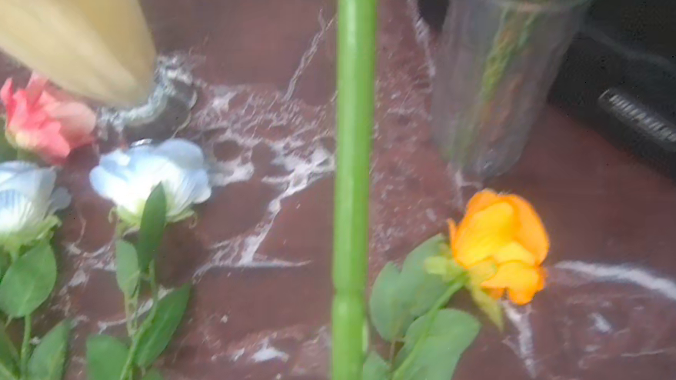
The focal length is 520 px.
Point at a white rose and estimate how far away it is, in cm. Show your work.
Position in the image: (168, 165)
Edges: (97, 191), (208, 174)
Size in pixels = sqrt((208 - 97)^2 + (191 - 174)^2) = 112 px
Real size ≈ 8.2 cm
Depth = focal length * real size / size in pixels = 520 * 8.2 / 112 = 38.1 cm
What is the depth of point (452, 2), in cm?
28.2
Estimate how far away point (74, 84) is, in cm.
37.2
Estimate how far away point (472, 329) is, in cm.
33.2
